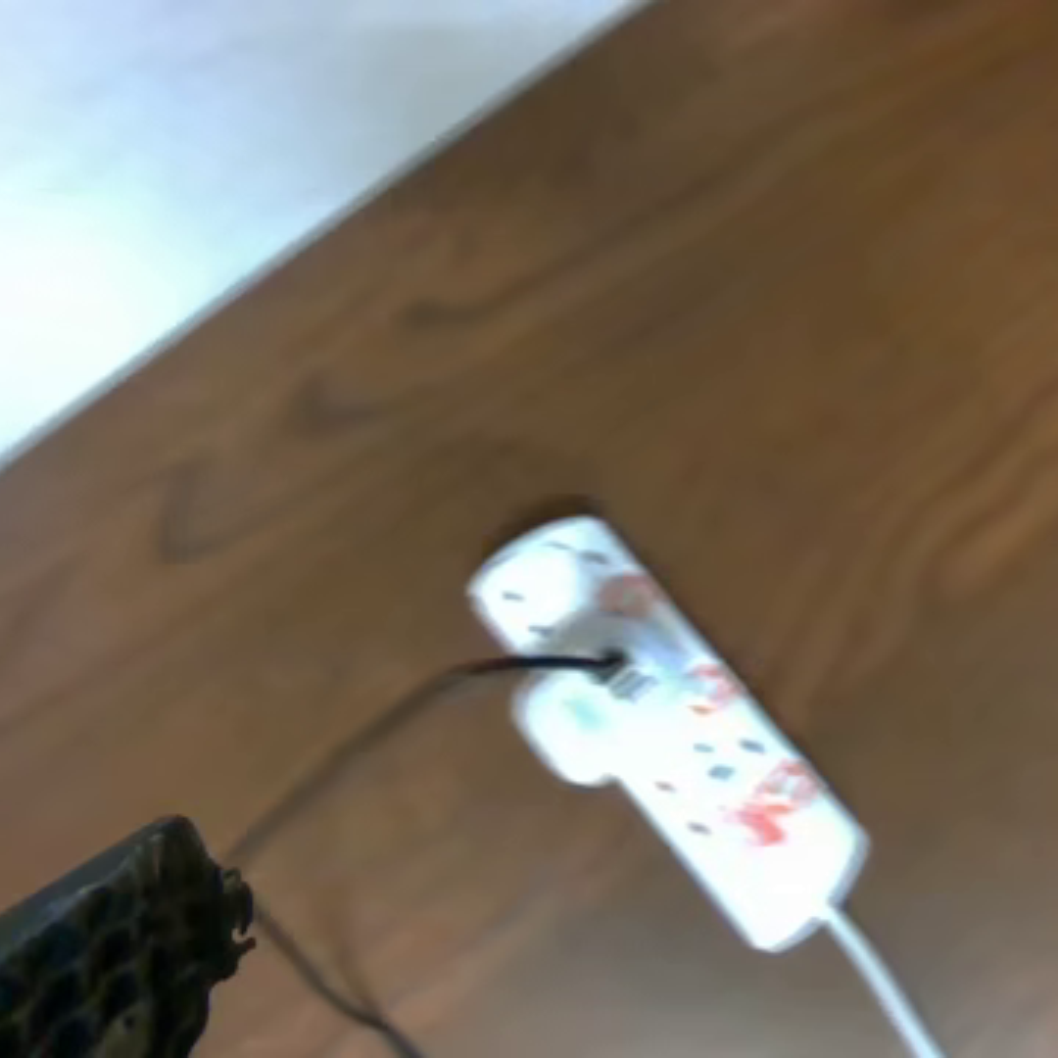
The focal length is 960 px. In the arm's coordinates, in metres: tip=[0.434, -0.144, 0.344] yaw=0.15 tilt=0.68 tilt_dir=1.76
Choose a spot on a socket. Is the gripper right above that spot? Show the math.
Socket: at (671, 733)
Going straight down, the gripper lands at: (690, 795)
Error right in the picture ≈ -0.008 m
Error up in the picture ≈ 0.027 m
Picture right, in the arm's axes = (cos(yaw), sin(yaw)) = (cos(0.15), sin(0.15)) = (0.989, 0.149)
Picture up, in the arm's axes = (-sin(yaw), cos(yaw)) = (-0.149, 0.989)
Move = error right × picture right + error up × picture up = -0.008 × (0.989, 0.149) + 0.027 × (-0.149, 0.989) = (-0.012, 0.026) m
Target = tip + move = (0.434, -0.144) + (-0.012, 0.026) = (0.422, -0.118) m
Distance to move = √((-0.012)² + 0.026²) = 0.029 m
Lined up (within 0.02 m)? 0.029 ≥ 0.02, so no
